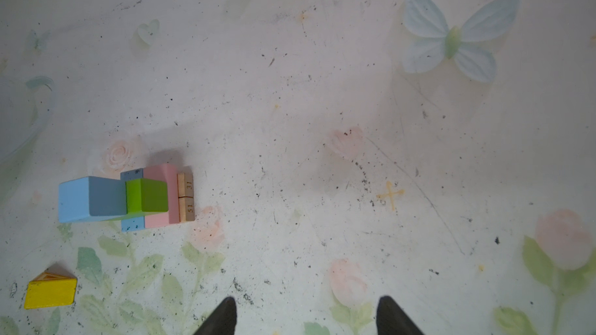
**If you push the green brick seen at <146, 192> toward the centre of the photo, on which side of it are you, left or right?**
Left.

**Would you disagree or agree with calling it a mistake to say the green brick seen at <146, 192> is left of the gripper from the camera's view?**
Disagree.

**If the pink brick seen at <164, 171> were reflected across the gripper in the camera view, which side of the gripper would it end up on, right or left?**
Right.

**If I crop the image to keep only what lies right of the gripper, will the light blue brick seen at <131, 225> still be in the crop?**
No.

